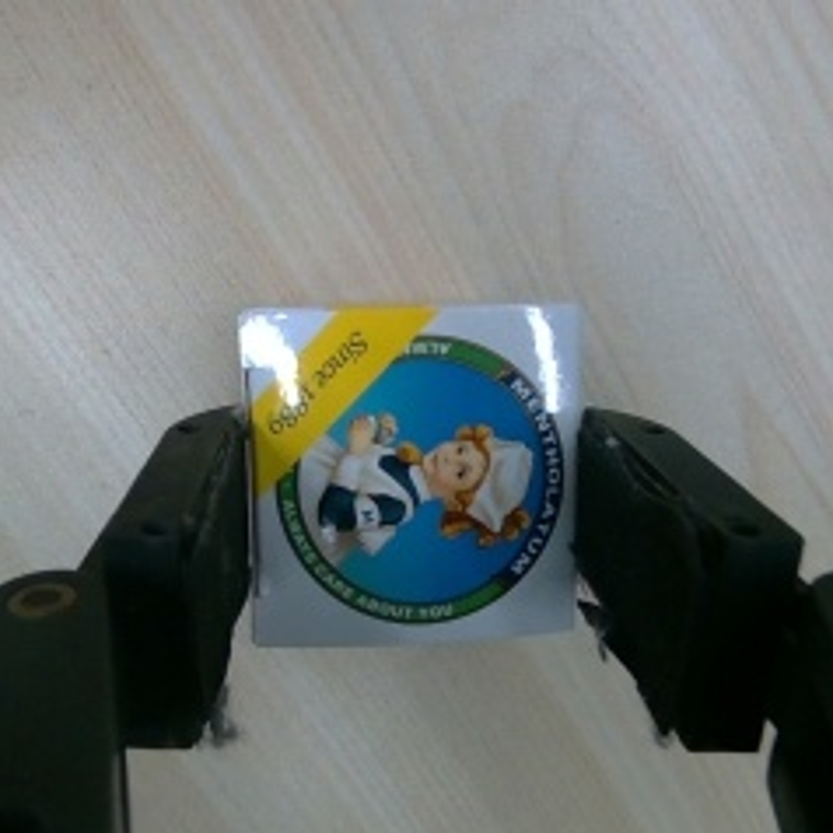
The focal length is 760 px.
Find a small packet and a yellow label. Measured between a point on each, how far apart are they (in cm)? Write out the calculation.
Small packet: at (414, 400), depth ~ 10.0 cm
Yellow label: at (365, 337), depth ~ 10.0 cm
Difference in the image plane ~ 1.0 cm
Depth difference = 10.0 - 10.0 = 0.0 cm
Distance = sqrt(difference in the image plane**2 + depth difference**2) = sqrt(1.0**2 + 0.0**2) = 1.0 cm
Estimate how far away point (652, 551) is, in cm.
8.1
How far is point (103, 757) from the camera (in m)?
0.05
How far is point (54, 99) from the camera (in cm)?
14.7
